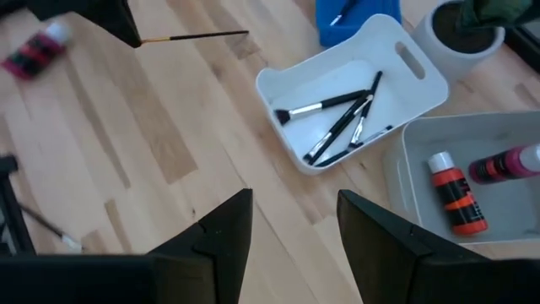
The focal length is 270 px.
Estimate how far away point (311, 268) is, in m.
0.337
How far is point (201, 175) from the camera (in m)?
0.373
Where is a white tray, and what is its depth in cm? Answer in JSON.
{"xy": [336, 73], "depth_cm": 40.5}
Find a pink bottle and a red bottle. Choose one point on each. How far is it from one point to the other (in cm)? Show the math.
Pink bottle: pixel (512, 165), depth ≈ 29.2 cm
Red bottle: pixel (467, 220), depth ≈ 31.5 cm
Difference in the image plane ≈ 7.3 cm
Depth difference = 31.5 − 29.2 = 2.3 cm
Distance = √(difference in the image plane² + depth difference²) = √(7.3² + 2.3²) = 7.7 cm
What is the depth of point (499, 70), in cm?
40.5
